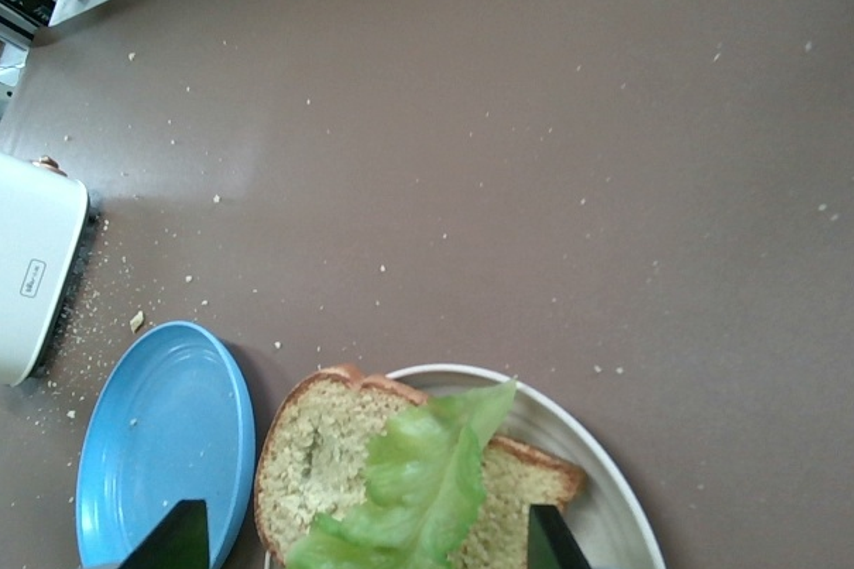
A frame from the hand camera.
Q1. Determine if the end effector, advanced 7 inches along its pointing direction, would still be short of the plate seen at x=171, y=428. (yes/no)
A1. yes

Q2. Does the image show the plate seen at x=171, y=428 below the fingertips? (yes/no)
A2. no

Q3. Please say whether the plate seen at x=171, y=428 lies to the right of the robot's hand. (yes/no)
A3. no

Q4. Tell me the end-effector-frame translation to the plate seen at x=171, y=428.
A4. left by 6.5 inches, down by 2.0 inches, forward by 9.4 inches

